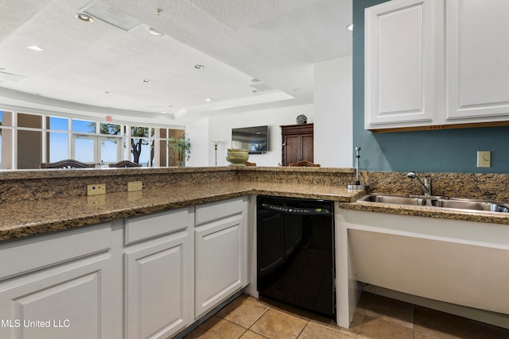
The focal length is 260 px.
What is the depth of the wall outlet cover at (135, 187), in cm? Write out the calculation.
Edges: (127, 186), (142, 185)
Actual size ≈ 11.4 cm
Size in the image = √((142 - 127)² + (186 - 185)²) = 15 px
Distance = focal length · actual size / size in the image = 260 · 11.4 / 15 = 197.6 cm
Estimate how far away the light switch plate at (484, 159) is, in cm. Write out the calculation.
Edges: (483, 150), (483, 167)
Actual size ≈ 11.8 cm
Size in the image = 167 - 150 = 17 px
Distance = focal length · actual size / size in the image = 260 · 11.8 / 17 = 180.5 cm
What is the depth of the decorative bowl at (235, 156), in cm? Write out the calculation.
Edges: (225, 156), (248, 156)
Actual size ≈ 25.4 cm
Size in the image = 248 - 225 = 23 px
Distance = focal length · actual size / size in the image = 260 · 25.4 / 23 = 287.1 cm
